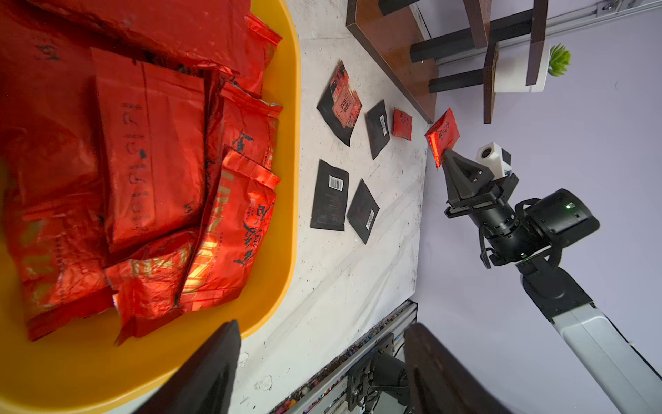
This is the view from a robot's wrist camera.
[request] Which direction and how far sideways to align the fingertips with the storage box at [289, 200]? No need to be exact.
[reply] 3cm left
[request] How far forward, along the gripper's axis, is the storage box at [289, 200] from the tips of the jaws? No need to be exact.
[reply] approx. 12cm
